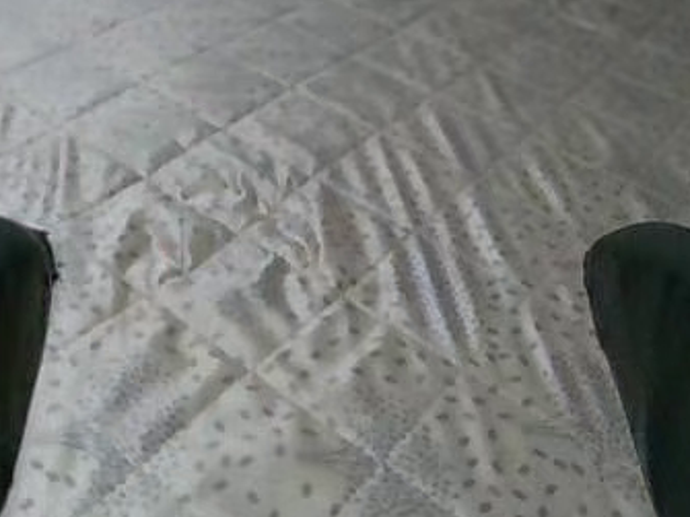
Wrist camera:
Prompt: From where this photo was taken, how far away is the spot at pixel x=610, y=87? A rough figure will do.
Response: Approximately 87 centimeters.

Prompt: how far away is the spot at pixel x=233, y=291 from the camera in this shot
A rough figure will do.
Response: Approximately 57 centimeters.

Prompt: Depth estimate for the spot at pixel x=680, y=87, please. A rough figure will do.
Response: Approximately 89 centimeters.

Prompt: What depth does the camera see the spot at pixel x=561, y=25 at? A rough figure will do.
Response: Approximately 95 centimeters.

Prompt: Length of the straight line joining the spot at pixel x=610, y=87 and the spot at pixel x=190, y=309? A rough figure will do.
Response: Approximately 53 centimeters.

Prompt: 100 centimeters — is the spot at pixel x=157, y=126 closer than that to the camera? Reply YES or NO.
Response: YES.

